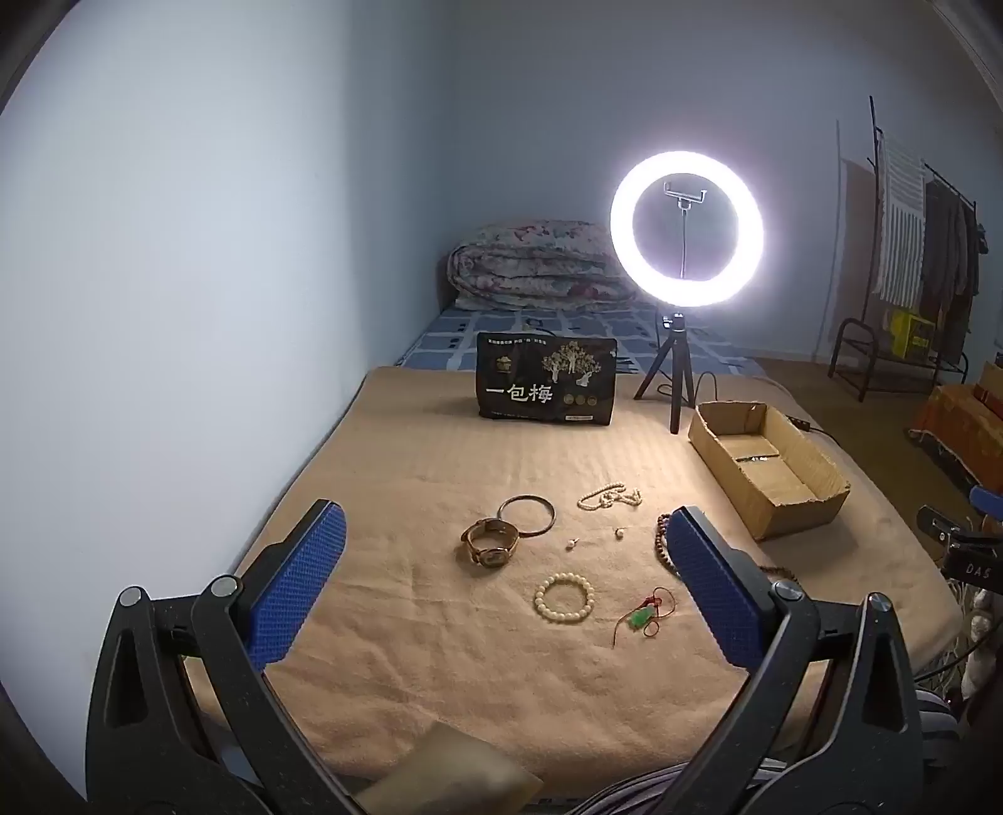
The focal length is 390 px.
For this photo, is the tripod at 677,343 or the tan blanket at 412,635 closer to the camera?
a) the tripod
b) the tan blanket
b)

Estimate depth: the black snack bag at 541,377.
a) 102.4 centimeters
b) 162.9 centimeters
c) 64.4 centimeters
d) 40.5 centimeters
c)

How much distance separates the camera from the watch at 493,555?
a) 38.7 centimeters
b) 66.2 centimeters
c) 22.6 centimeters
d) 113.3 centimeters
a)

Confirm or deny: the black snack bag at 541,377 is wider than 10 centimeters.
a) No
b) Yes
b)

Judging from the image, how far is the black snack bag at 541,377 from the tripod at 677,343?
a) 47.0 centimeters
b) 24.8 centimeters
b)

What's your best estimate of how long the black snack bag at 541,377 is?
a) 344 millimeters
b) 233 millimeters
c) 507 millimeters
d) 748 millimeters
b)

